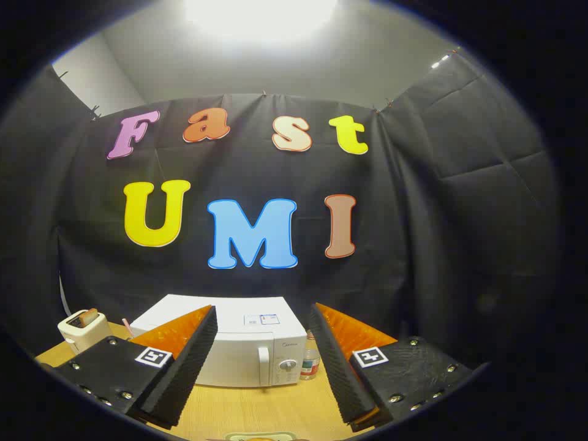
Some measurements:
In the comparison between the bottle at pixel (x=309, y=363) and the spot at pixel (x=239, y=101), the closer to the camera is the bottle at pixel (x=309, y=363).
In the comparison between the spot at pixel (x=194, y=241) and the microwave at pixel (x=249, y=346), the closer to the camera is the microwave at pixel (x=249, y=346).
In the comparison between the spot at pixel (x=301, y=144) and the spot at pixel (x=163, y=165), the closer to the camera is the spot at pixel (x=163, y=165).
In the comparison between the spot at pixel (x=201, y=293) and the spot at pixel (x=256, y=166), the closer to the camera is the spot at pixel (x=201, y=293).
The z-distance from the camera to the spot at pixel (x=145, y=235) is 59.5 cm.
